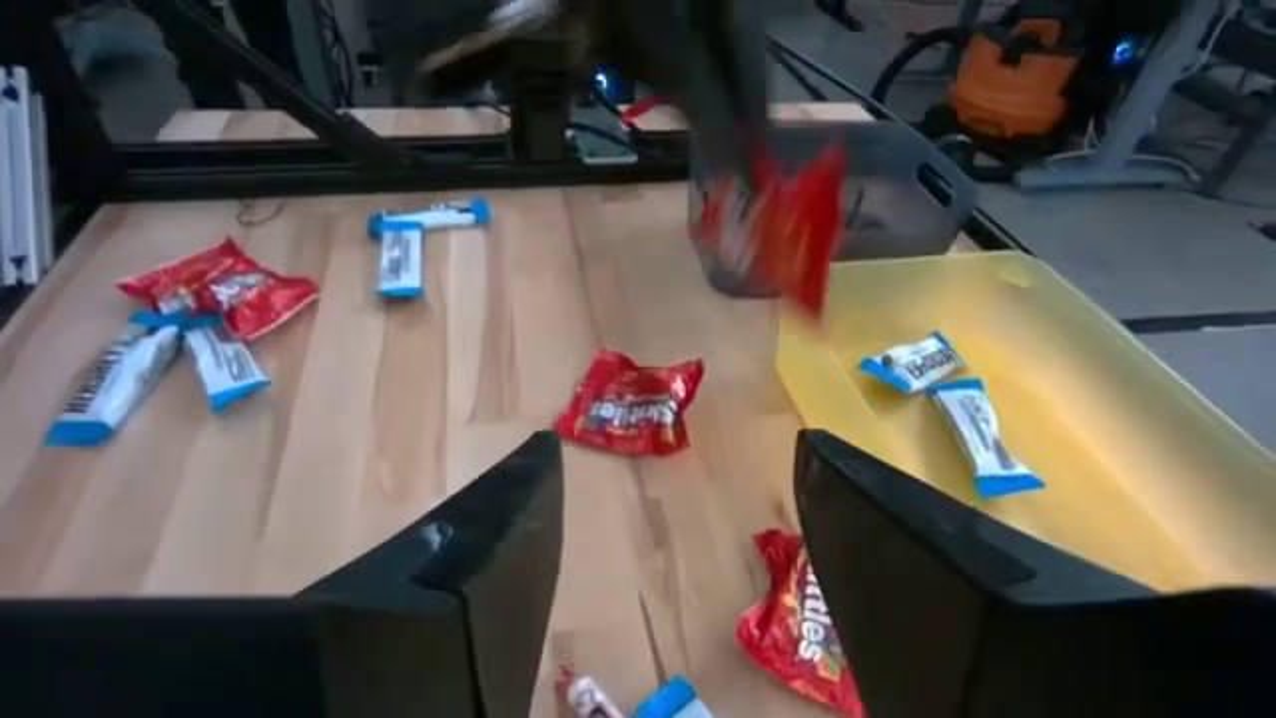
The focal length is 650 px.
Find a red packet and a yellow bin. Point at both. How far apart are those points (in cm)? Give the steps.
Red packet: at (623, 415), depth ≈ 37.4 cm
Yellow bin: at (1153, 501), depth ≈ 36.0 cm
Gap in the image plane ≈ 30.2 cm
Depth gap = 37.4 − 36.0 = 1.4 cm
Straight-line distance = √(gap in the image plane² + depth gap²) = √(30.2² + 1.4²) = 30.2 cm
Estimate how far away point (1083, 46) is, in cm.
253.6
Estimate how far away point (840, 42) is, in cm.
348.9
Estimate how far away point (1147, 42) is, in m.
2.48
